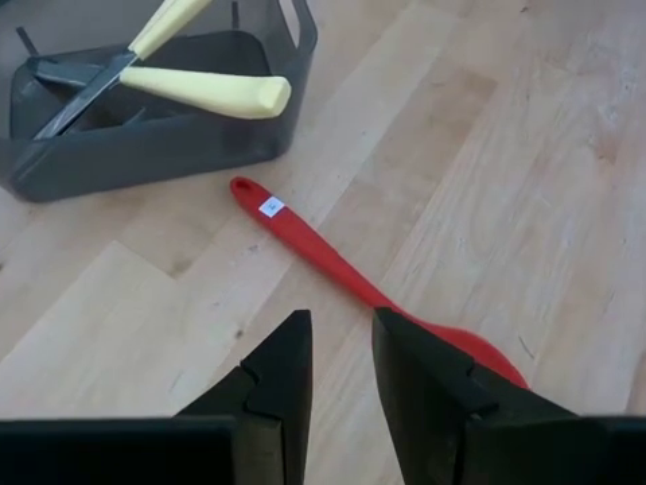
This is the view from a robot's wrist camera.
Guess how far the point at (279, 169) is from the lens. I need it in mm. 275 mm
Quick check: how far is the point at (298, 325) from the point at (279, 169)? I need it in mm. 194 mm
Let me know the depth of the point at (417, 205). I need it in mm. 273 mm
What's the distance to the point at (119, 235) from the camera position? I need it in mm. 243 mm
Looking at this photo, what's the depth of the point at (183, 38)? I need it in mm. 314 mm
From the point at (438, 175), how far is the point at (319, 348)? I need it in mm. 136 mm
